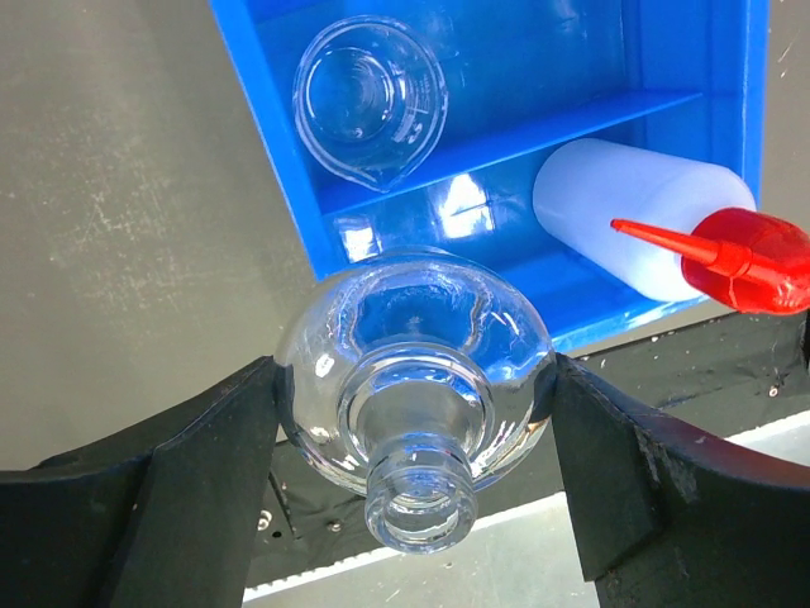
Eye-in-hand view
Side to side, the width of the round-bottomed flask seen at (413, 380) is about 3 inches.
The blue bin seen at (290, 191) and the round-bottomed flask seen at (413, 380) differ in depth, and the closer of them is the round-bottomed flask.
